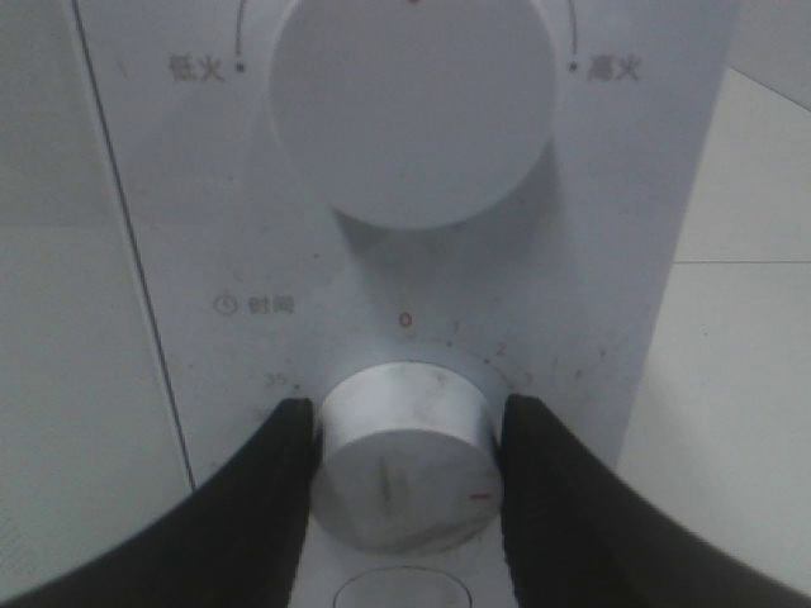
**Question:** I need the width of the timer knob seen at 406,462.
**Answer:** Roughly 3.1 cm.

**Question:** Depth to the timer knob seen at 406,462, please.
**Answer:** 11.2 cm from the camera.

